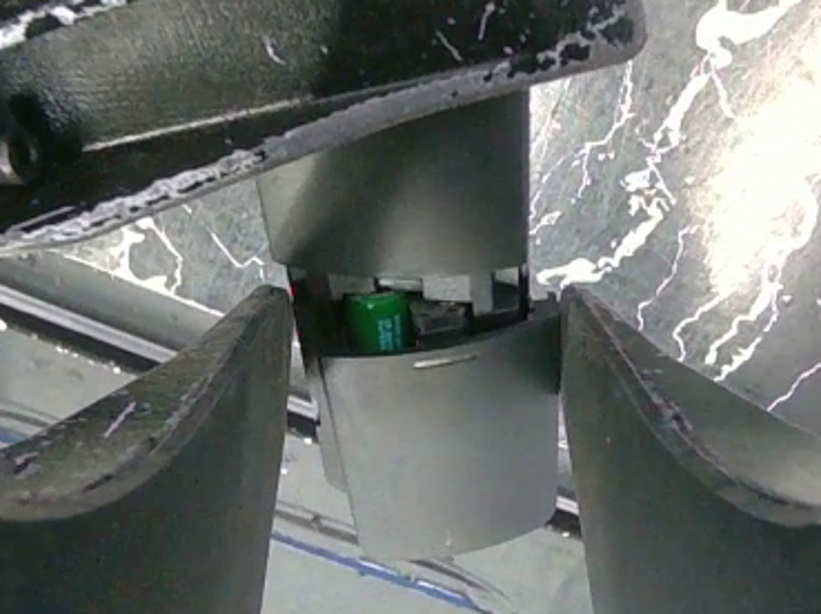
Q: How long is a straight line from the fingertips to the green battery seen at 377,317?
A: 2.1 centimeters
